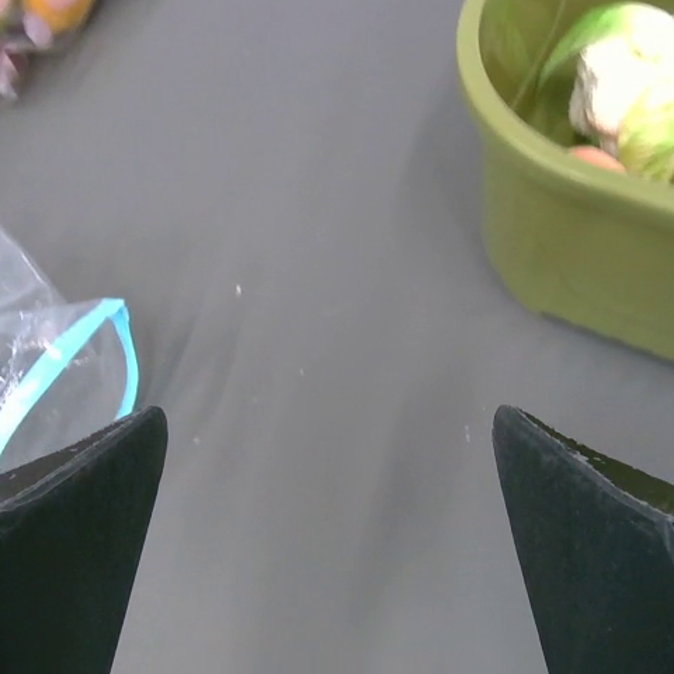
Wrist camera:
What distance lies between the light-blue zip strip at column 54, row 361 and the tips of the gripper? ~209 mm
